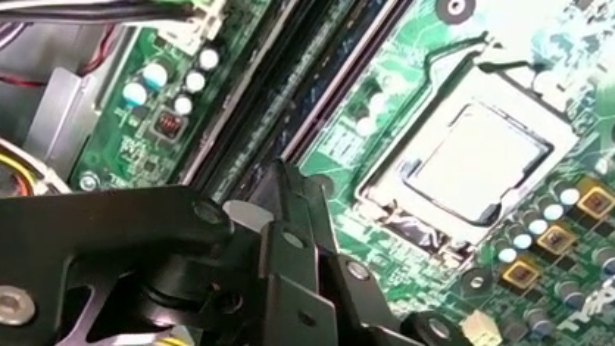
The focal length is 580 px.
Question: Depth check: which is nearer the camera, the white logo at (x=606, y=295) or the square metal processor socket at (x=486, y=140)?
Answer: the square metal processor socket

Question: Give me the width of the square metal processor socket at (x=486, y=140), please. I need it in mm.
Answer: approx. 55 mm

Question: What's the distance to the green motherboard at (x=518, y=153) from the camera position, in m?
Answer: approx. 0.194 m

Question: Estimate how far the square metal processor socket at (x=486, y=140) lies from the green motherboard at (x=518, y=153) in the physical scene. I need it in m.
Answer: approx. 0.012 m

